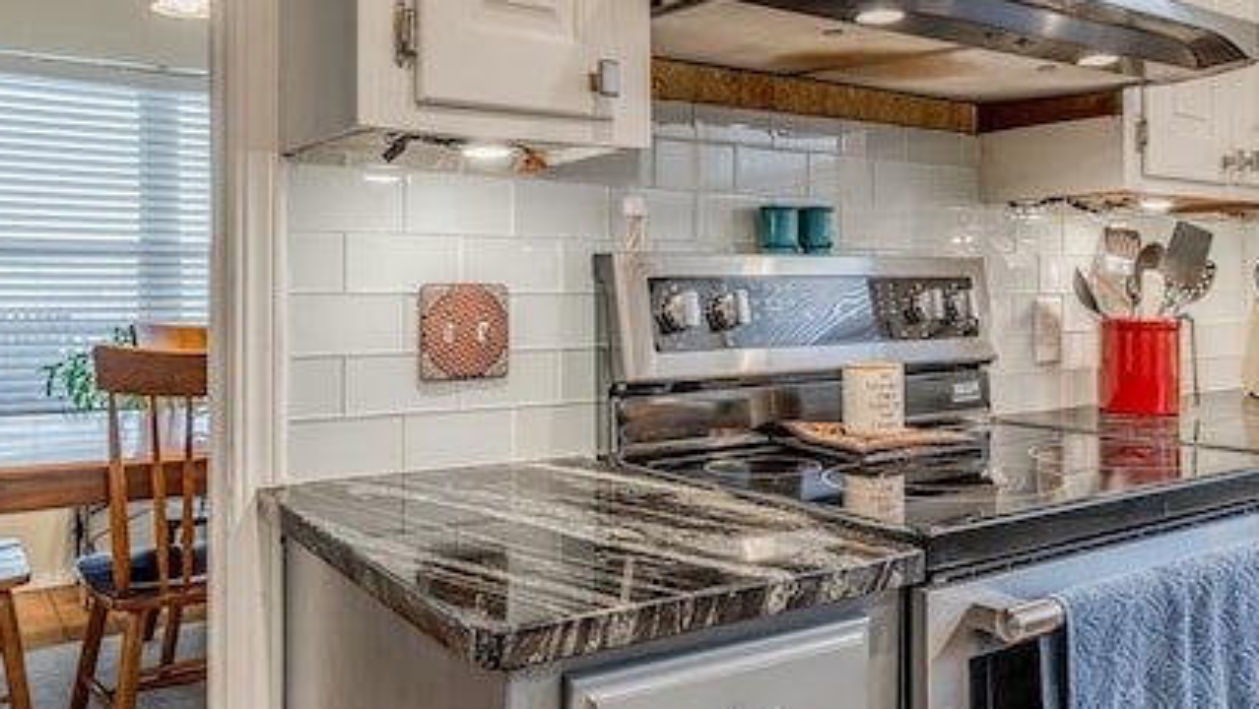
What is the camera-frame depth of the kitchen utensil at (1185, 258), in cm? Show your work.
Opposite edges: (1187, 221), (1187, 289)
Real span parallel to the image plane ≈ 14.0 cm
Span in the image = 289 - 221 = 68 px
Focal length ≈ 1130 px
Distance from the camera = focal length * real span / span in the image = 1130 * 14.0 / 68 = 232.6 cm
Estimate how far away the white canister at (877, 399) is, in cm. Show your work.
Opposite edges: (873, 362), (873, 436)
Real span parallel to the image plane ≈ 11.2 cm
Span in the image = 436 - 362 = 74 px
Distance from the camera = focal length * real span / span in the image = 1130 * 11.2 / 74 = 171.0 cm
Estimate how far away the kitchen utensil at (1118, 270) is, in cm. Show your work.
Opposite edges: (1117, 224), (1110, 316)
Real span parallel to the image plane ≈ 19.4 cm
Span in the image = sqrt((1117 - 1110)^2 + (316 - 224)^2) = 92 px
Distance from the camera = focal length * real span / span in the image = 1130 * 19.4 / 92 = 238.3 cm
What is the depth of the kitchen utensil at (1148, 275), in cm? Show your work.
Opposite edges: (1147, 243), (1150, 318)
Real span parallel to the image plane ≈ 15.6 cm
Span in the image = sqrt((1150 - 1147)^2 + (318 - 243)^2) = 75 px
Distance from the camera = focal length * real span / span in the image = 1130 * 15.6 / 75 = 235.0 cm
